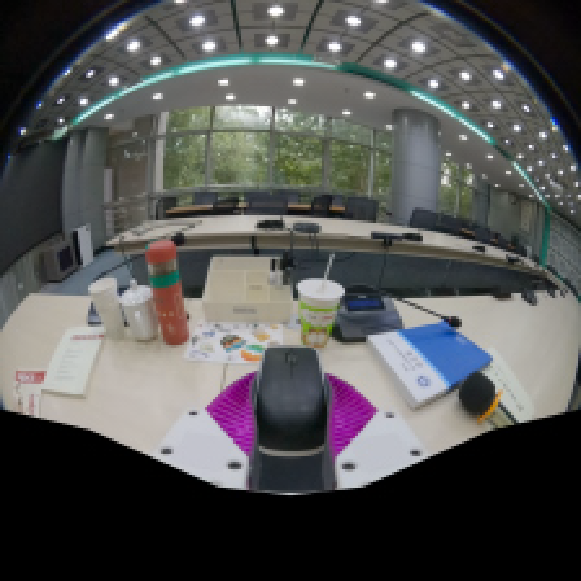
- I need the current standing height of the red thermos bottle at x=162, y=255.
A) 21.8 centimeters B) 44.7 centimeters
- A
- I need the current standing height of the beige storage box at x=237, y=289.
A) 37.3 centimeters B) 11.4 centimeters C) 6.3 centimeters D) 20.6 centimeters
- B
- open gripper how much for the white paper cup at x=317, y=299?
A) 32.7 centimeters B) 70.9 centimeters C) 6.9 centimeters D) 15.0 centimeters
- C
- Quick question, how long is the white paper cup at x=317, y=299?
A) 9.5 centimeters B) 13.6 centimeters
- B
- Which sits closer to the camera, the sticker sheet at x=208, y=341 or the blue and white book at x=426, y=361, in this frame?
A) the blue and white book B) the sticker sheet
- A
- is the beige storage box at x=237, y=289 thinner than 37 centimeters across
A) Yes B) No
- A
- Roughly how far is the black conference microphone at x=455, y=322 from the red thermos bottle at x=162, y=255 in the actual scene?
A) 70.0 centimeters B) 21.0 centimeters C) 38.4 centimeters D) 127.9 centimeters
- A
